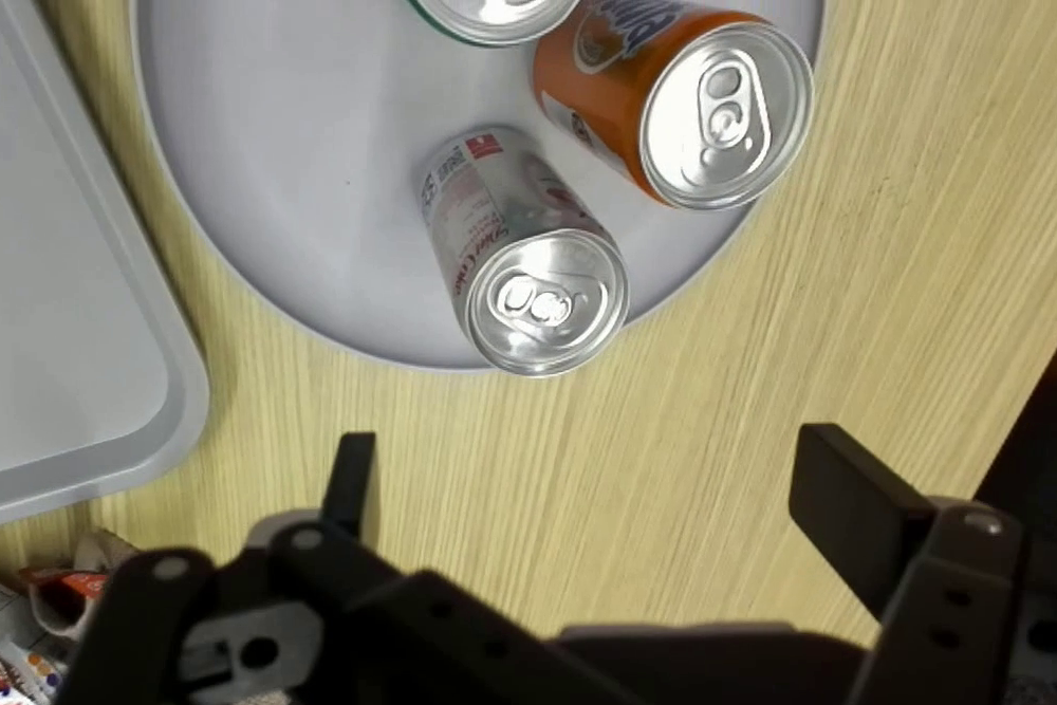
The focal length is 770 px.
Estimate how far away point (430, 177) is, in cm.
30.7
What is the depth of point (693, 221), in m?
0.347
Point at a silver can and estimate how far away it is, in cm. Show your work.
Pixel: (525, 249)
Edges: (445, 278), (597, 222)
Apparent size = √((597 − 445)² + (278 − 222)²) = 162 px
Real size ≈ 5.1 cm
Depth = focal length × real size ÷ apparent size = 770 × 5.1 ÷ 162 = 24.2 cm
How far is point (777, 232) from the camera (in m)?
0.368
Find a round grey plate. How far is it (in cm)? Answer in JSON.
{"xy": [310, 96], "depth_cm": 30.2}
